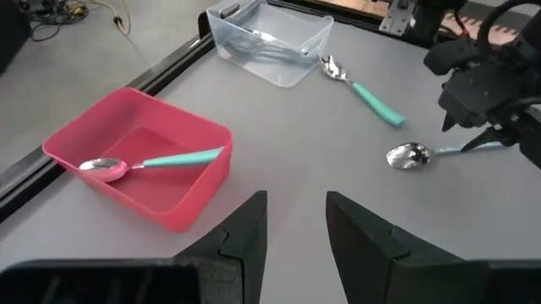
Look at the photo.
offset from gripper axis to the silver spoon at (331, 67) - 9.7 centimetres right and 3.5 centimetres up
left or right from the gripper to the pink bin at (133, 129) - Left
